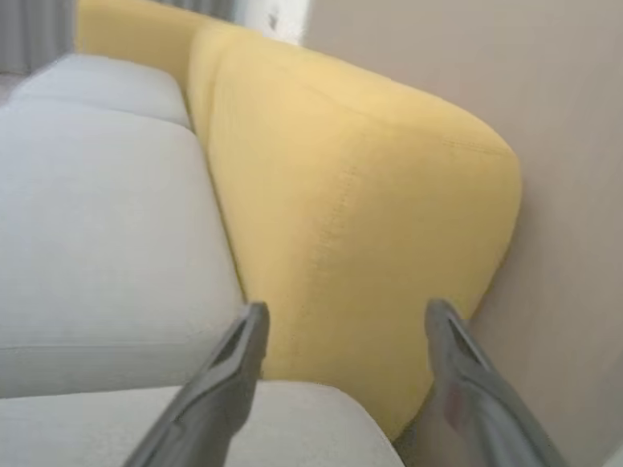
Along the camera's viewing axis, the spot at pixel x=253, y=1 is 248.8 centimetres out.
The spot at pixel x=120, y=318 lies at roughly 48.9 centimetres from the camera.
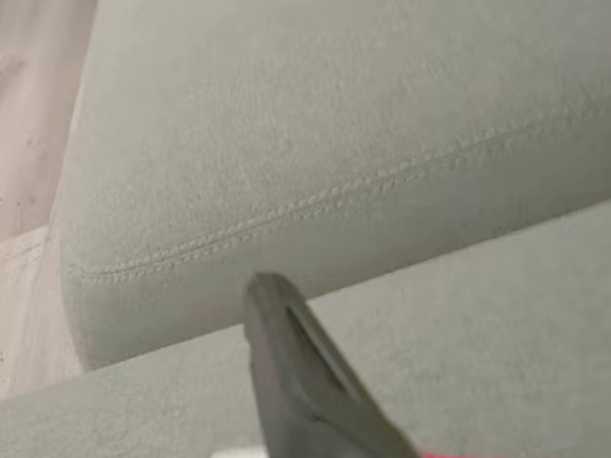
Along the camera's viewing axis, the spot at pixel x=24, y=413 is 33.7 centimetres out.
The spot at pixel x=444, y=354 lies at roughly 27.9 centimetres from the camera.
